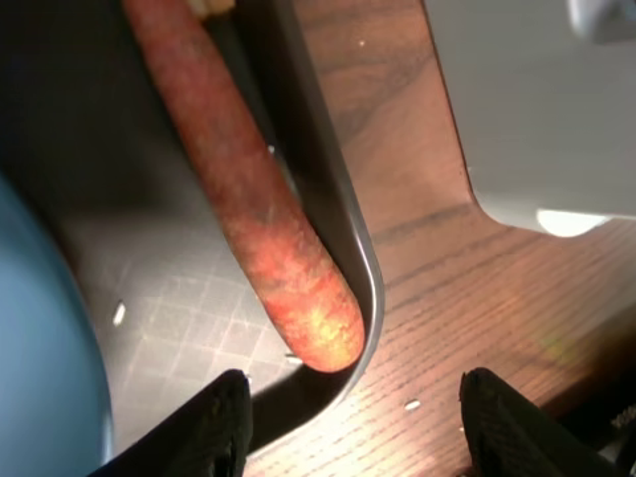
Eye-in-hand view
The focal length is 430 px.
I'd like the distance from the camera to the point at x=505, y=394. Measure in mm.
75mm.
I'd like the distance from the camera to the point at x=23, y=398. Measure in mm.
125mm.
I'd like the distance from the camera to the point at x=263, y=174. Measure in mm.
121mm.
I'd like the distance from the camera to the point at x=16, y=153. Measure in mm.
122mm.
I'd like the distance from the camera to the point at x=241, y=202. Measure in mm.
121mm.
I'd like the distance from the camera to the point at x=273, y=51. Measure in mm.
128mm.
